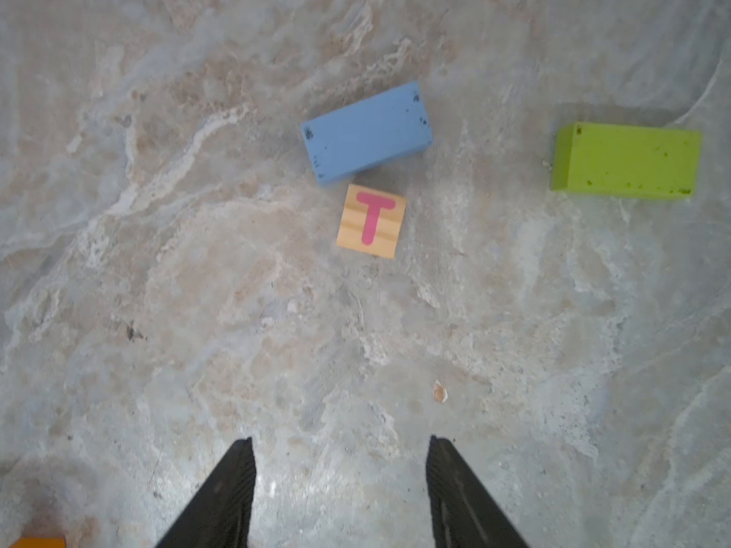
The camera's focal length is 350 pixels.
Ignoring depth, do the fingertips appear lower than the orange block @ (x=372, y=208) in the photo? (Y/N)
Y.
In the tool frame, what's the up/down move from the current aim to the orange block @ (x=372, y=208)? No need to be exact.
I'd say 0.03 meters up.
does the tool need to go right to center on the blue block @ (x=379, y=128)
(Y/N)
Y
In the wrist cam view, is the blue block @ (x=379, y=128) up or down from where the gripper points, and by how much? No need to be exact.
Moving 0.06 meters up aligns it.
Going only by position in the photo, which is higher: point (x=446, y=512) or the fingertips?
The fingertips are higher in the photo.
